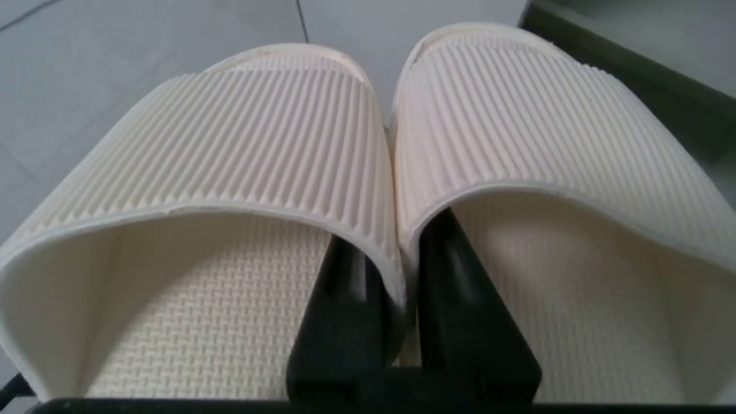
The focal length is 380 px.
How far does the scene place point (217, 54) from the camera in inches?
31.33

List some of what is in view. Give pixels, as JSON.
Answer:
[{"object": "white slippers", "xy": [288, 150]}]
